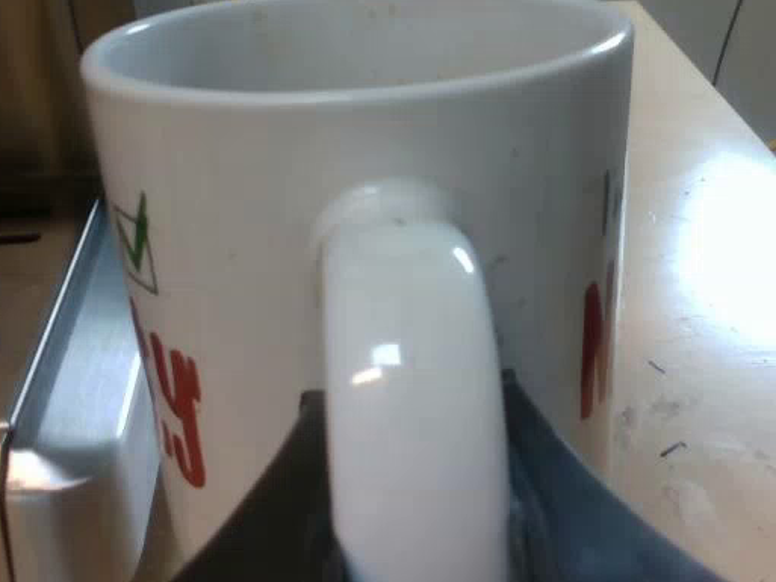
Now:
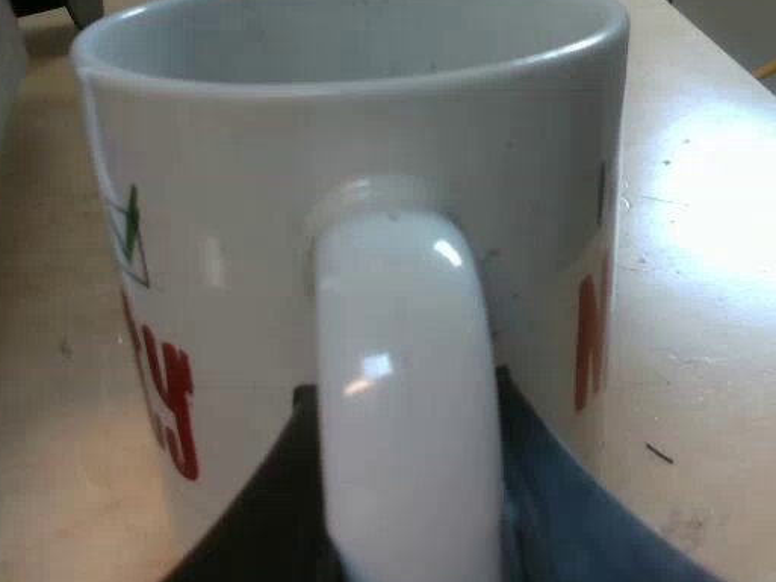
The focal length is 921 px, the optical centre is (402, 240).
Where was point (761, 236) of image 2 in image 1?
[747, 250]
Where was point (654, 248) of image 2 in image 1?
[671, 253]
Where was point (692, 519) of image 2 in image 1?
[677, 408]
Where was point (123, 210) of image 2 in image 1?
moved
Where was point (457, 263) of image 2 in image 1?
moved
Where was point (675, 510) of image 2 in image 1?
[667, 403]
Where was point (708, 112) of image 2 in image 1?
[721, 164]
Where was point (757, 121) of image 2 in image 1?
[756, 173]
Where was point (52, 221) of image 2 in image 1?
hidden
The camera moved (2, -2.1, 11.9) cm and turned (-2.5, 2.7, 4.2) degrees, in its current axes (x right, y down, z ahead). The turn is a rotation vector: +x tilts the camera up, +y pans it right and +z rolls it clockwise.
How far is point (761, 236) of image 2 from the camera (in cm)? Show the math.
Same point in image 1: (747, 250)
Lens distortion: small
Corrected for the turn = (747, 250) rotated by (2.5, -2.7, -4.2) degrees = (697, 187)
Parallax in x = 697 − 761 = -64 px
Pixels from centre = 697 − 402 = 295 px
Depth = (focal length × move right − pixels from centre × move ahead) / parallax = (921 × 2 − 295 × 11.9) / (-64) = (1842 − 3510.5) / (-64) = -1668.5 / (-64) = 26.1 cm
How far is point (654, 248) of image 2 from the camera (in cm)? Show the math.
Same point in image 1: (671, 253)
Lens distortion: small
Corrected for the turn = (671, 253) rotated by (2.5, -2.7, -4.2) degrees = (623, 195)
Parallax in y = 195 − 248 = -53 px
Pixels from centre = 195 − 240 = -45 px
Depth = (focal length × move down − pixels from centre × move ahead) / parallax = (921 × (-2.1) − (-45) × 11.9) / (-53) = (-1934.1 − (-535.5)) / (-53) = -1398.6 / (-53) = 26.4 cm
